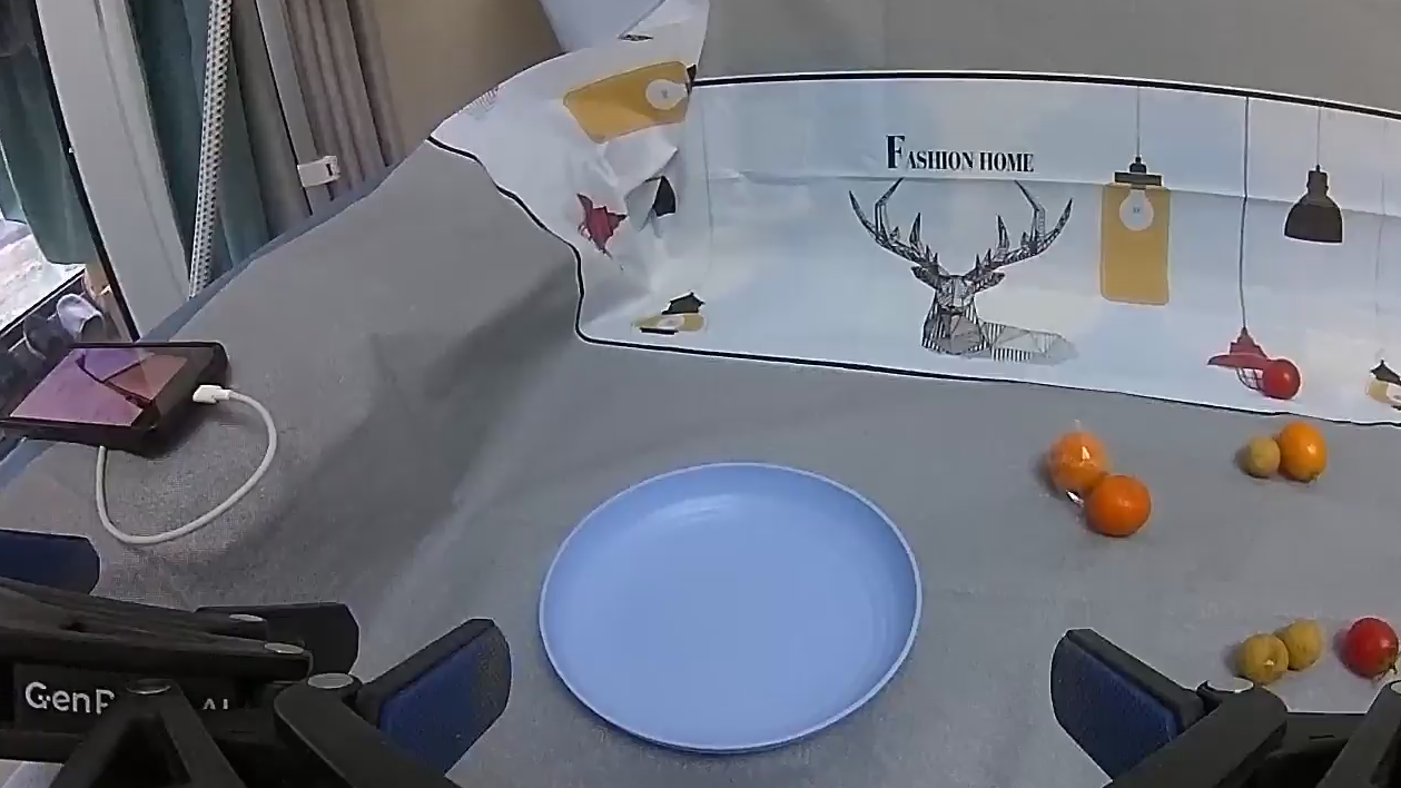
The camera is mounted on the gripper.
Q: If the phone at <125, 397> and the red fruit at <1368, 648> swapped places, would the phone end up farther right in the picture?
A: yes
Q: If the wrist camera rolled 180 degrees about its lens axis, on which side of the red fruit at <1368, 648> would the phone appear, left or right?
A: right
